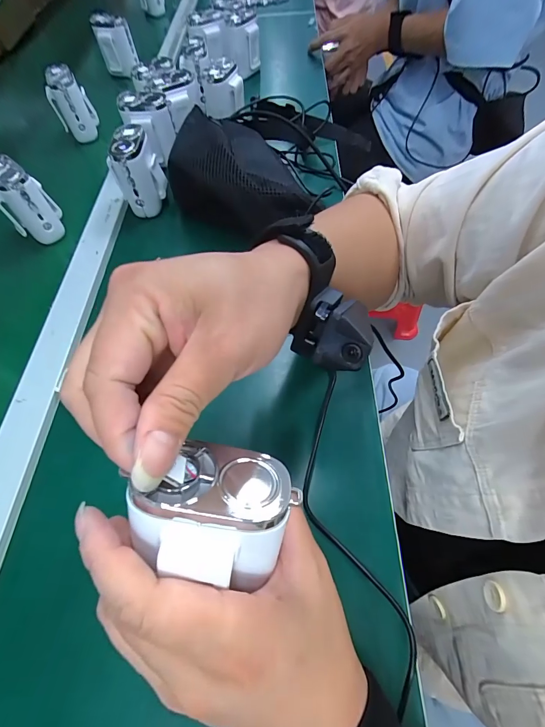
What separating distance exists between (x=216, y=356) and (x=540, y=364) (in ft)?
0.586

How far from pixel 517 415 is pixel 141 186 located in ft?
1.472

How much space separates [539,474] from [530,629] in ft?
0.260

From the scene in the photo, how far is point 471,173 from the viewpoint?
23.3cm

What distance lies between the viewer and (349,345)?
180mm

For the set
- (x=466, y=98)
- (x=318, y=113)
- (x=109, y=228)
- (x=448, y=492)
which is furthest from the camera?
(x=466, y=98)

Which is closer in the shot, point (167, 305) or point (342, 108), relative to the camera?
point (167, 305)

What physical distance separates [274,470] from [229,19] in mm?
777

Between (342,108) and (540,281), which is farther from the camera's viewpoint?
(342,108)

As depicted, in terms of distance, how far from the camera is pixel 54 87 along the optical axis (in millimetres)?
510

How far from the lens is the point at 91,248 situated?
0.428m

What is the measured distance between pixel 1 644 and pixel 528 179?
463 mm

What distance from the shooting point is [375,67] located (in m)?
0.737

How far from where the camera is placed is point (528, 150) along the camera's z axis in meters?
0.201

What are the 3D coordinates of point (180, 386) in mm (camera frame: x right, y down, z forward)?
(-35, 9, 129)

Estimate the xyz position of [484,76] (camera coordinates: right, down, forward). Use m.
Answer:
(0.394, -0.535, 0.635)

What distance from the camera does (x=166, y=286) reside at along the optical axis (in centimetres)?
13.1

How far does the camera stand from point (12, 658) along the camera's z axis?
24.5 centimetres

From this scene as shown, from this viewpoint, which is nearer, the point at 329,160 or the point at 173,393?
the point at 173,393

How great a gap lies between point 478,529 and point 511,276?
0.151m

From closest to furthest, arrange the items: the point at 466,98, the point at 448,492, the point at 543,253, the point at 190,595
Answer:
1. the point at 190,595
2. the point at 543,253
3. the point at 448,492
4. the point at 466,98

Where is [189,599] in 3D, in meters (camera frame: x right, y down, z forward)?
(-0.030, 0.084, 0.121)

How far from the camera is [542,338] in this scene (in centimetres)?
18.8
